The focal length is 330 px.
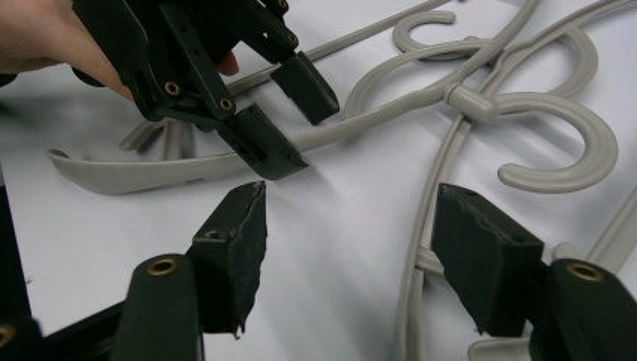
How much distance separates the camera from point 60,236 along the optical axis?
179mm

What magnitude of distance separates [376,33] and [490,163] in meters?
0.141

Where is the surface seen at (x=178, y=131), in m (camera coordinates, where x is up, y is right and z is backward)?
(0.031, -0.089, -0.208)

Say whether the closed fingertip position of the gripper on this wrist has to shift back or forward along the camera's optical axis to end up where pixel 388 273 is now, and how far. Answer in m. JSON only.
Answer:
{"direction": "forward", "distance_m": 0.038}

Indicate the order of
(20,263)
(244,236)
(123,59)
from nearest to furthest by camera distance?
(244,236) < (123,59) < (20,263)

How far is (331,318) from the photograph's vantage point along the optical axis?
142mm

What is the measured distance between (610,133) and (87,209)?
11.30 inches

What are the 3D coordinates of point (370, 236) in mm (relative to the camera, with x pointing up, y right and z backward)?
(-28, 26, -162)

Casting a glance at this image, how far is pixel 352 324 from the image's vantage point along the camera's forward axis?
0.139m

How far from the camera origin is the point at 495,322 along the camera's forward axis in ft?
0.236

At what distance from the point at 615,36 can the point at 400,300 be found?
25.4 cm

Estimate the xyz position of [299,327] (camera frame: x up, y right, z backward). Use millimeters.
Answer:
(-63, -8, -141)

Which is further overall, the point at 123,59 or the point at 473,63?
the point at 473,63

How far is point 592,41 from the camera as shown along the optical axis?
0.761ft

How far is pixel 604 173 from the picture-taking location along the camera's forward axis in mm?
156

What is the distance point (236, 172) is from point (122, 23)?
9.2 centimetres

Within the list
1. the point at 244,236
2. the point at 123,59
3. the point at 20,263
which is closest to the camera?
the point at 244,236

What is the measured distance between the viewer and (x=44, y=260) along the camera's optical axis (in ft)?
0.561

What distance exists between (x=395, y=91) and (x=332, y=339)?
15.8 cm

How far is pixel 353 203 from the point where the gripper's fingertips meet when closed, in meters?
0.062

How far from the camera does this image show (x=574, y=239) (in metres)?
0.151

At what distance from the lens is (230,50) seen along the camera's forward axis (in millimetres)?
189

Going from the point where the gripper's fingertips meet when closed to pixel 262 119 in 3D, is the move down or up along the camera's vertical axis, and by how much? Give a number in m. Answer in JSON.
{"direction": "up", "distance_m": 0.034}

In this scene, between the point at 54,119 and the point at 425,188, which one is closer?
the point at 425,188

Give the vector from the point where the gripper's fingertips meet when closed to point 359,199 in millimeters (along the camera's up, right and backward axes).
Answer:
(-4, 13, -62)

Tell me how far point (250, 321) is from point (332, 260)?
4.6cm
